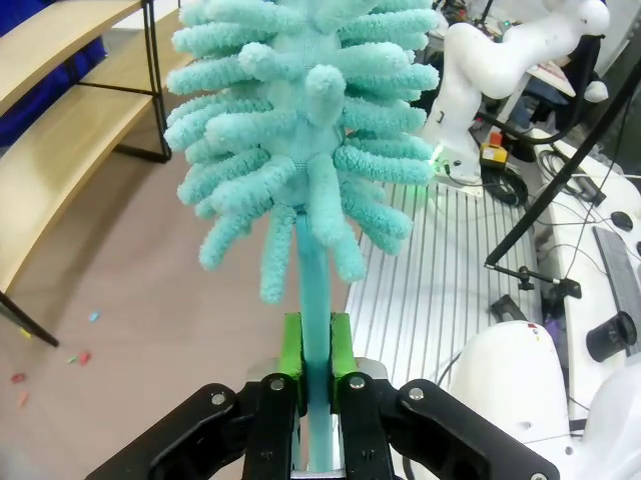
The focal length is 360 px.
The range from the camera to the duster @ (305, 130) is 9.4 cm.
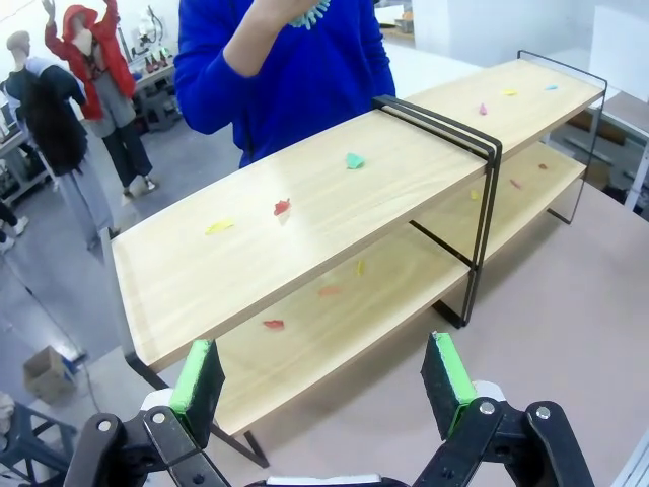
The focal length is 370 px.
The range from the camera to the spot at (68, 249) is 247.9 cm.
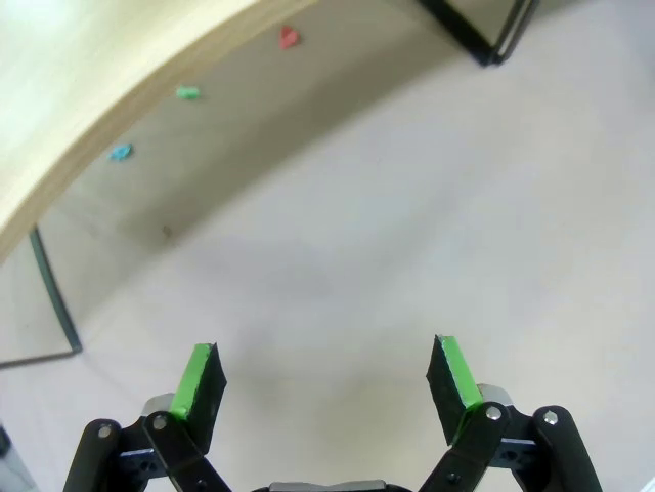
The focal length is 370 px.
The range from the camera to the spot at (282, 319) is 24.4 cm.
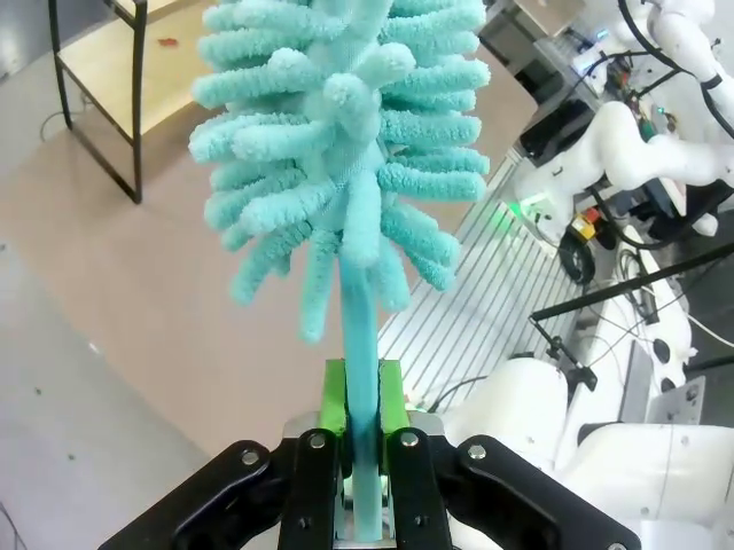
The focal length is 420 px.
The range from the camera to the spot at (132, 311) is 50.0 cm.
